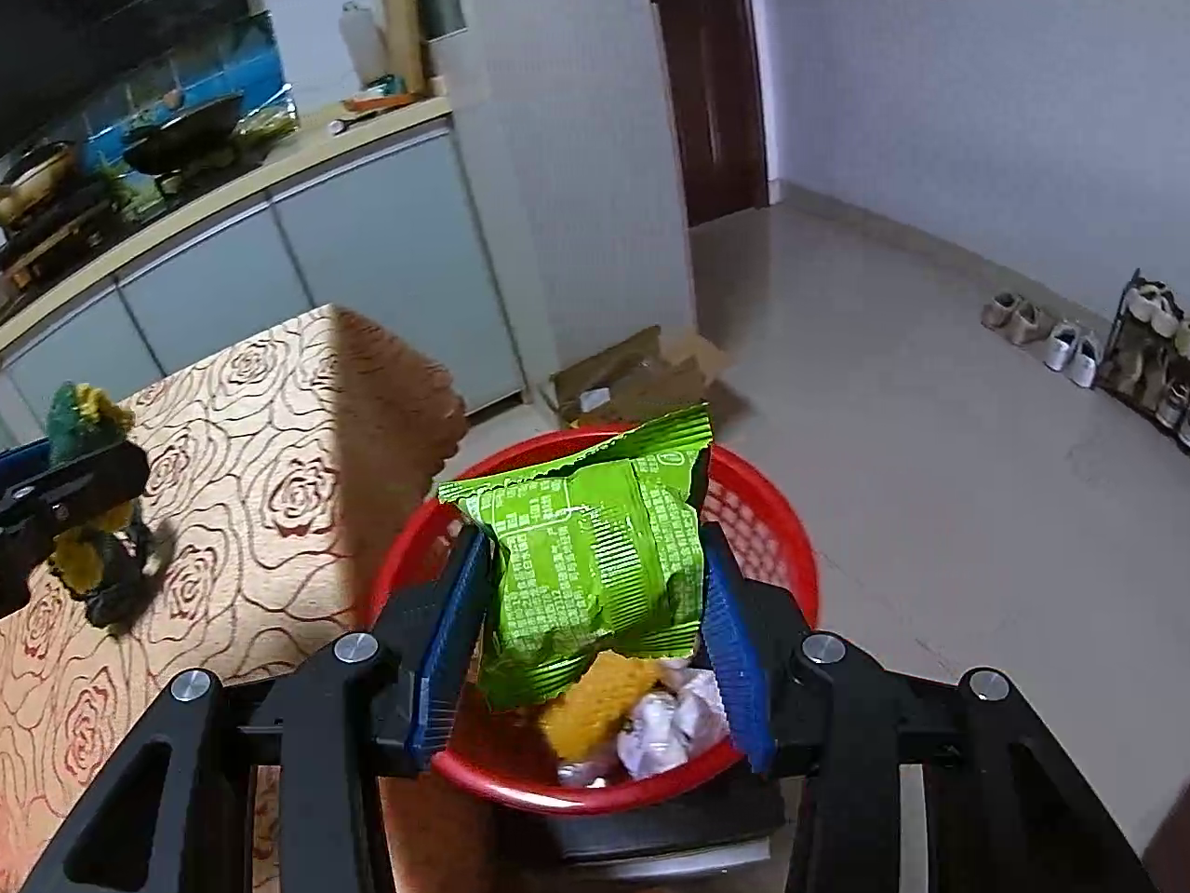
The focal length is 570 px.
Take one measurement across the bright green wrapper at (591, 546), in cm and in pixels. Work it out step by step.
True size ~ 4.2 cm
Endpoints: (564, 457), (626, 655)
Size in pixels = sqrt((626 - 564)**2 + (655 - 457)**2) = 207 px
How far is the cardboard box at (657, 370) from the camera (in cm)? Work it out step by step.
True size ~ 33.6 cm
Endpoints: (555, 406), (718, 349)
Size in pixels = sqrt((718 - 555)**2 + (406 - 349)**2) = 173 px
Depth = focal length * true size / size in pixels = 570 * 33.6 / 173 = 110.7 cm
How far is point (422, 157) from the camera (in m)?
1.02
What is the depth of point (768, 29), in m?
1.80
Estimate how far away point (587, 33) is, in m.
0.78
